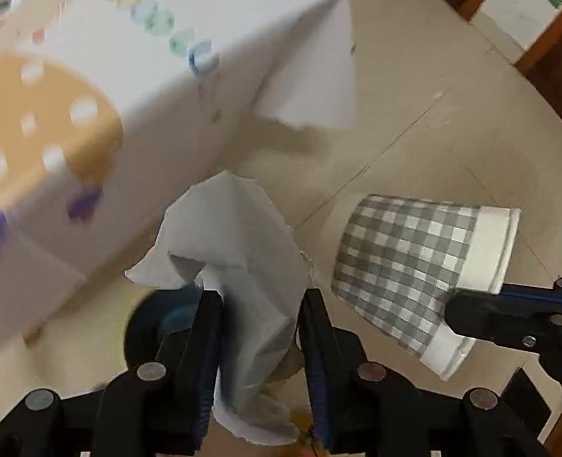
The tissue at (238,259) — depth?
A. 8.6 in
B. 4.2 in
B.
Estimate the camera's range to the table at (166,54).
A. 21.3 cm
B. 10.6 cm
A.
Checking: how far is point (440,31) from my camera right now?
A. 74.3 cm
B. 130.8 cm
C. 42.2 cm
B.
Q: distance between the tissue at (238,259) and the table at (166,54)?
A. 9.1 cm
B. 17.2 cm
B.
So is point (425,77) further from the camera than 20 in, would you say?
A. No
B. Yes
B.
